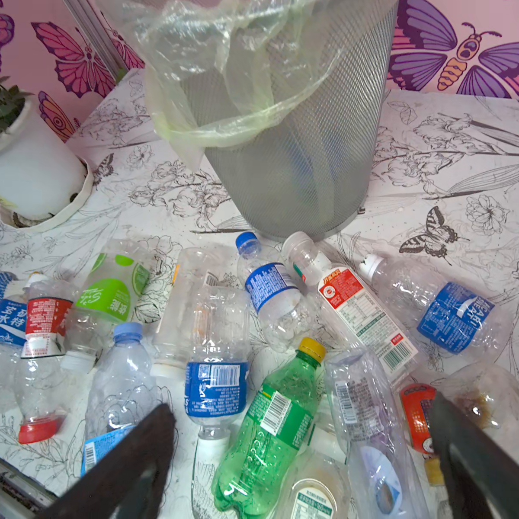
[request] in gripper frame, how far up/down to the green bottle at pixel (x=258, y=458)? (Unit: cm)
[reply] 18.4 cm down
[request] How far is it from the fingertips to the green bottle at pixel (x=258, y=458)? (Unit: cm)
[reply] Approx. 21.1 cm
